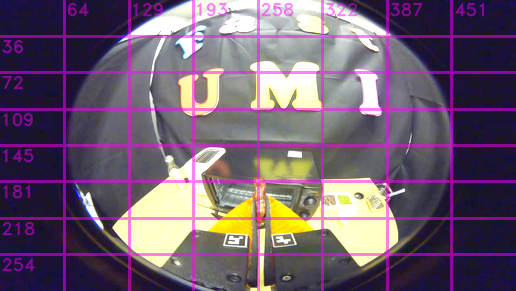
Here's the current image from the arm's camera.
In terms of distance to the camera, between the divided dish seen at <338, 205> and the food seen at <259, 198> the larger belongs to the divided dish.
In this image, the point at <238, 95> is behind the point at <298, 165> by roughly 247 mm.
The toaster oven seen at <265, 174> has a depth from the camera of 339 mm.
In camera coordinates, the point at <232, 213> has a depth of 101 mm.
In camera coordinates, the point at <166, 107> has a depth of 699 mm.
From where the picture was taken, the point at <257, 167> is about 377 mm away.
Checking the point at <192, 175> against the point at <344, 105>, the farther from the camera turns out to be the point at <344, 105>.
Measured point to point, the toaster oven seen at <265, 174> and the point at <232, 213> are 241 mm apart.
